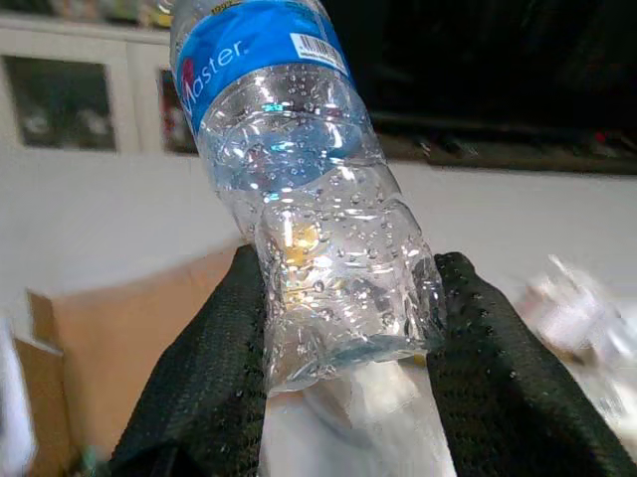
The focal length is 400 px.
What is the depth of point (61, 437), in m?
0.213
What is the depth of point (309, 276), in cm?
8.2
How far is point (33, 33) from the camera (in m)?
0.894
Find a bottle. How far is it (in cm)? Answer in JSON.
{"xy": [289, 146], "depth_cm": 10.2}
